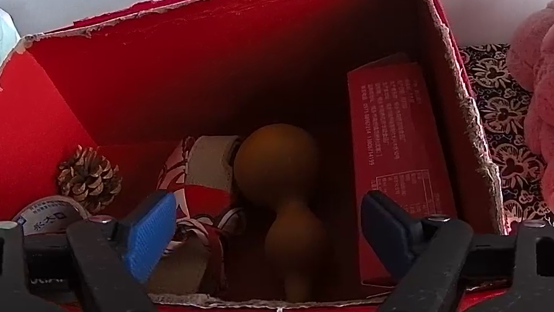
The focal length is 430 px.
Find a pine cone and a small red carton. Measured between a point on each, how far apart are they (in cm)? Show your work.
Pine cone: pixel (86, 176), depth ≈ 31.8 cm
Small red carton: pixel (395, 134), depth ≈ 21.7 cm
Difference in the image plane ≈ 21.9 cm
Depth difference = 31.8 - 21.7 = 10.1 cm
Distance = sqrt(difference in the image plane^2 + depth difference^2) = sqrt(21.9^2 + 10.1^2) = 24.1 cm
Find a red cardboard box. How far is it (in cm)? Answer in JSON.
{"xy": [226, 60], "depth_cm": 30.9}
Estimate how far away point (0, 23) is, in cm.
42.3
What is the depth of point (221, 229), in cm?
26.0
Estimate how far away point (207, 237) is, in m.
0.244
